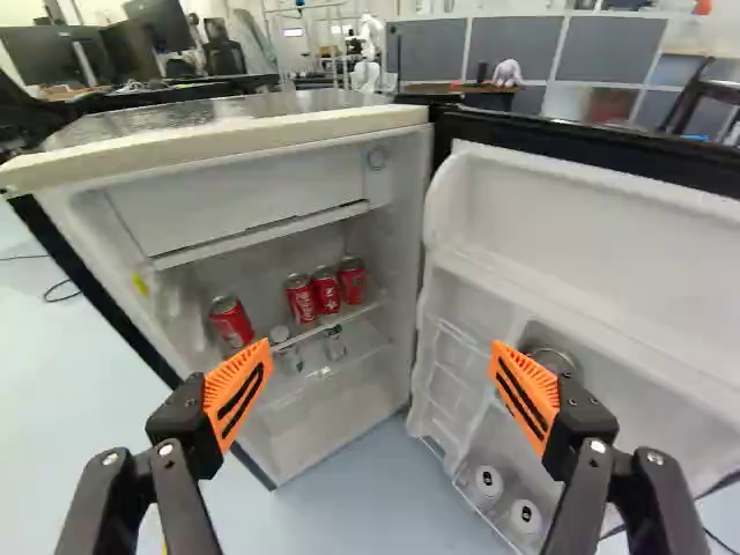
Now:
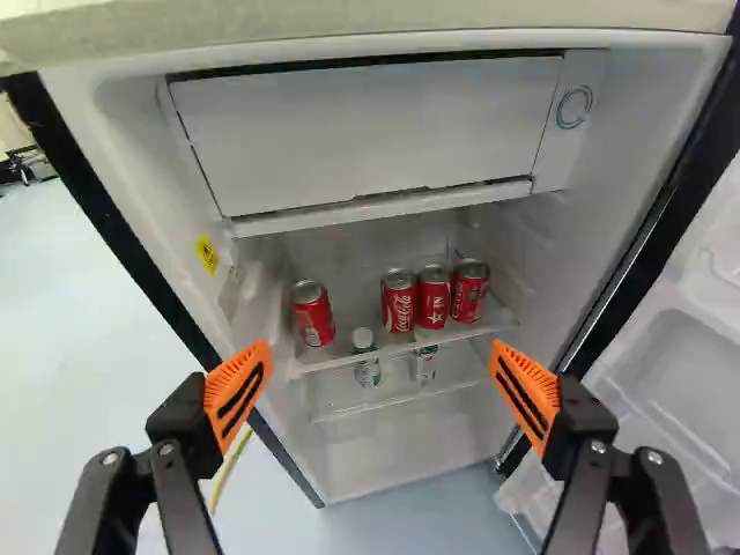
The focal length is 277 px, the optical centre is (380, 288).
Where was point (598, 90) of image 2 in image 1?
[388, 147]
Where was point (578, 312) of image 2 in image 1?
[416, 280]
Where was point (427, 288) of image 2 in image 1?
[319, 284]
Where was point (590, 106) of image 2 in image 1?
[387, 156]
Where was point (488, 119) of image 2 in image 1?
[325, 171]
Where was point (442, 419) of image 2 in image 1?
[363, 387]
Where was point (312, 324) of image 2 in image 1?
[234, 329]
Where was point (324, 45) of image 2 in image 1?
[208, 163]
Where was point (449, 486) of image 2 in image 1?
[375, 434]
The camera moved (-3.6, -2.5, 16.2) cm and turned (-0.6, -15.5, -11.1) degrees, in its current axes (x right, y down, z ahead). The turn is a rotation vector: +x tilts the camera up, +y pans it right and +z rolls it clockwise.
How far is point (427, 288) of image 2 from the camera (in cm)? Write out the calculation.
Same point in image 1: (319, 284)
Lens distortion: small
Without the rotation = (319, 284) rotated by (0.6, 15.5, 11.1) degrees = (397, 277)
Disparity in x = 397 - 427 = -30 px
Pixels from centre = 397 - 380 = 17 px
Depth = (focal length × move right - pixels from centre × move ahead) / disparity = (277 × (-3.6) - 17 × 16.2) / (-30) = (-997.2 - 275.4) / (-30) = -1272.6 / (-30) = 42.4 cm
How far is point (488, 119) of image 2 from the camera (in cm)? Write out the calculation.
Same point in image 1: (325, 171)
Lens distortion: small
Without the rotation = (325, 171) rotated by (0.6, 15.5, 11.1) degrees = (424, 167)
Disparity in x = 424 - 488 = -64 px
Pixels from centre = 424 - 380 = 44 px
Depth = (focal length × move right - pixels from centre × move ahead) / disparity = (277 × (-3.6) - 44 × 16.2) / (-64) = (-997.2 - 712.8) / (-64) = -1710 / (-64) = 26.7 cm
